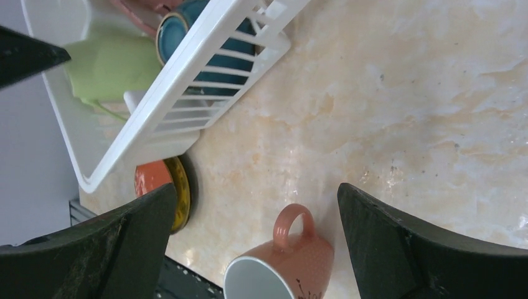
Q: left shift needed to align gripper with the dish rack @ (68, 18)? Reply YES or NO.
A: YES
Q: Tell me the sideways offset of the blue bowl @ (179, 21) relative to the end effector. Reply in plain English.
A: The off-center distance of the blue bowl @ (179, 21) from the gripper centerline is 3.3 inches to the left.
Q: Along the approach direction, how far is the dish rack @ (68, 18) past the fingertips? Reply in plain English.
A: Looking down the gripper's axis, the fingertips are behind the dish rack @ (68, 18) by 12.2 inches.
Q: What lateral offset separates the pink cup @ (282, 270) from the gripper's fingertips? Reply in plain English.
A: Lining my fingers up with the pink cup @ (282, 270) takes a sideways move of 0.7 inches to the right.
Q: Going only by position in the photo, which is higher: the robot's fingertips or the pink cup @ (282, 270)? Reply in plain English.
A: In the photo, the robot's fingertips appear higher than the pink cup @ (282, 270).
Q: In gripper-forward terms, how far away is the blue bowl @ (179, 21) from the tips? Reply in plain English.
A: The forward offset of the blue bowl @ (179, 21) from the gripper's fingertips along the tool axis is 7.9 inches.
